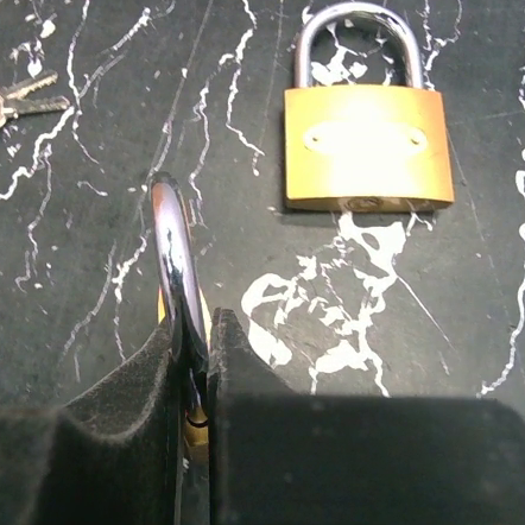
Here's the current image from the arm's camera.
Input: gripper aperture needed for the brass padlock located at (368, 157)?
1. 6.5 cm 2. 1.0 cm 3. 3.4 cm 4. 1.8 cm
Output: 1
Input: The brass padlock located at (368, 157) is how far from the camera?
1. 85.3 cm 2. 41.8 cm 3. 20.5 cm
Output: 3
